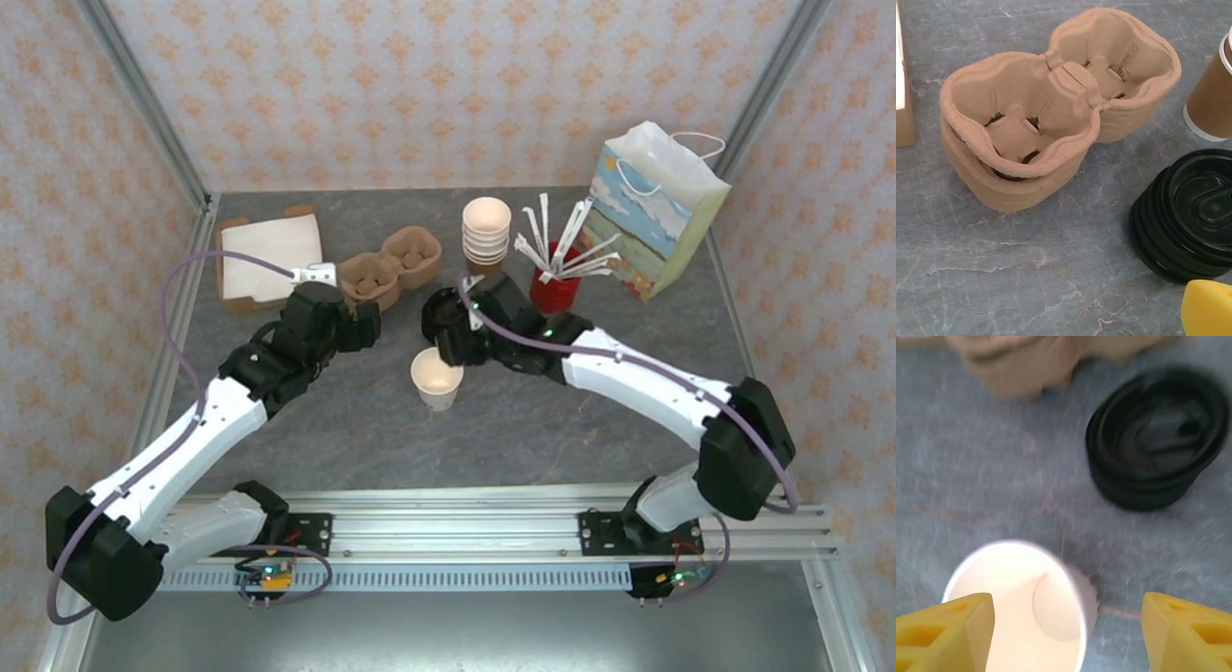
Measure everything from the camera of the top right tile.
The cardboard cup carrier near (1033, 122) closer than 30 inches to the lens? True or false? True
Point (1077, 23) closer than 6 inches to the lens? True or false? False
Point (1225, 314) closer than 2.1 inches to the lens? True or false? False
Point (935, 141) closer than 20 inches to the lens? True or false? True
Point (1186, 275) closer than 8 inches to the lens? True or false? False
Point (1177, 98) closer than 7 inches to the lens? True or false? False
